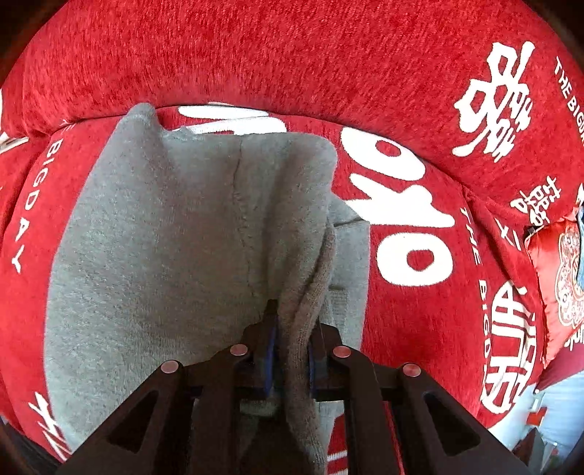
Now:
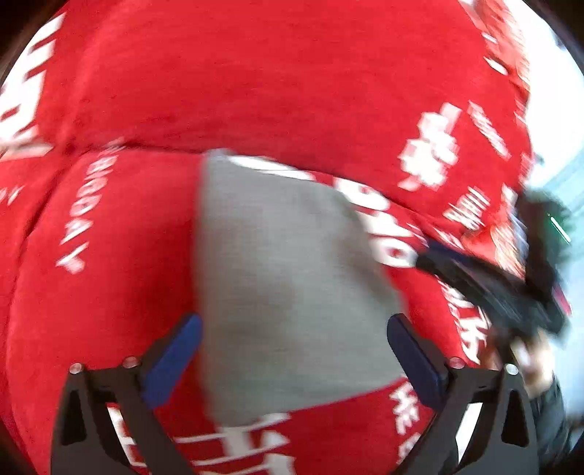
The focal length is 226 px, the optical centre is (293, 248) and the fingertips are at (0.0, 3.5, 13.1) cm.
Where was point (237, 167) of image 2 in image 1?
[144, 126]
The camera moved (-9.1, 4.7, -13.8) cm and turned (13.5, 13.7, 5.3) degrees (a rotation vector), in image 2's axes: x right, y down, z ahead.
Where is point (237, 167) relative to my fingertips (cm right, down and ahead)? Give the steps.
In image 1: (144, 126)
Lens distortion: too large to triangulate
Depth by eye ≈ 27.2 cm
Right of the camera ≈ -7.2 cm
Down from the camera ≈ -10.4 cm
From the fingertips = (right, down, depth) - fingertips = (-7.2, -10.4, 27.2) - (0.0, 3.5, 13.1) = (-7.2, -13.9, 14.1) cm
Is that point where the fingertips would close? no
